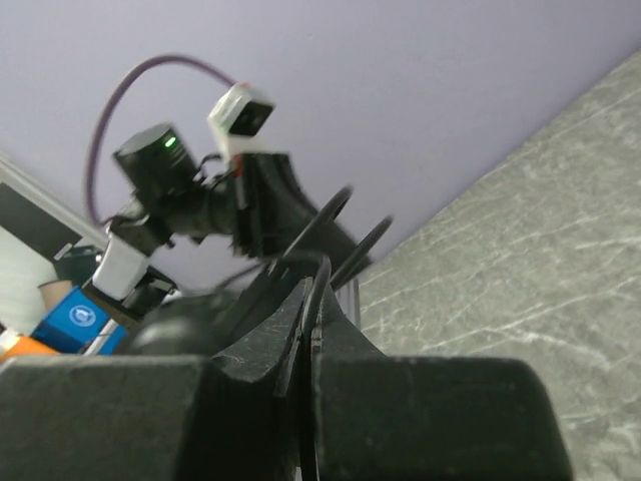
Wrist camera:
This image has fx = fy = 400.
viewer distance to the point at (505, 118)	72.9cm.
camera-to-point at (329, 174) distance	79.2cm.
the point at (564, 363) depth estimate	40.1cm.
the point at (620, 309) to the point at (505, 118) dist	44.8cm.
distance from camera to the point at (620, 309)	39.4cm.
nearer of the point at (610, 317) and the point at (594, 66)	The point at (610, 317).
